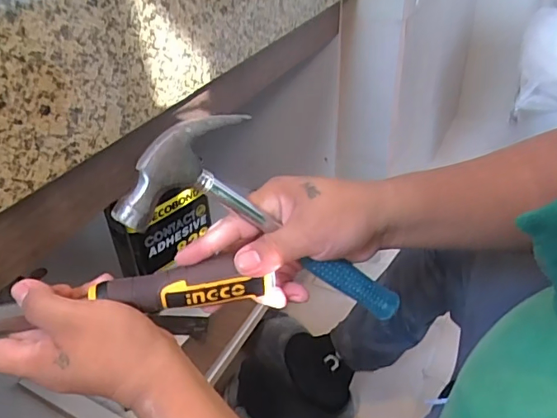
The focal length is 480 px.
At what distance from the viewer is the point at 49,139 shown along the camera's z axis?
1.201 feet

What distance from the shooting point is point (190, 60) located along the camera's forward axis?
496 millimetres

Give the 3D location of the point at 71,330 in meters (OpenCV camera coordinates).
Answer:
(-0.129, 0.076, 0.292)

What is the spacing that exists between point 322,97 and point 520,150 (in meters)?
0.681

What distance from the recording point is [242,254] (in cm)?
33.4

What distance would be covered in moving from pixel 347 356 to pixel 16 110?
0.662m

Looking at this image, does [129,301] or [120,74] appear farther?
[120,74]

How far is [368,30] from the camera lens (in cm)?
99.9

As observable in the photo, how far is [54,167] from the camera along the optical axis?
376 millimetres

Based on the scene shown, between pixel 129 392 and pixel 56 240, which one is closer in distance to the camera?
pixel 129 392

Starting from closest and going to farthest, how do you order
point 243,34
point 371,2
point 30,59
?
point 30,59
point 243,34
point 371,2

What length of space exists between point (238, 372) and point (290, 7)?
64.4 cm

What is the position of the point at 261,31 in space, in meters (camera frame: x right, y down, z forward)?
(-0.022, -0.222, 0.605)

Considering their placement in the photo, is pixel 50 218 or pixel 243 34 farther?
pixel 243 34

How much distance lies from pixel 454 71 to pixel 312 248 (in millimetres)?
1338

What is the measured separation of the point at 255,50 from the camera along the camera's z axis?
602 mm

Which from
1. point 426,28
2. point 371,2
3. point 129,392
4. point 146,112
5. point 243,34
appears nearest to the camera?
point 129,392

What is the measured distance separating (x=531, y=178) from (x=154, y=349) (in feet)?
1.055

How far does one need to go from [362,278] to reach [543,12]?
114.7 centimetres

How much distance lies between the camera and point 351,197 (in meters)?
0.339

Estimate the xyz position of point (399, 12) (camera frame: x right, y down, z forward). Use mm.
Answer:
(255, -415, 1042)

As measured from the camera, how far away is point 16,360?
0.301 meters

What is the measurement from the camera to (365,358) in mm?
826
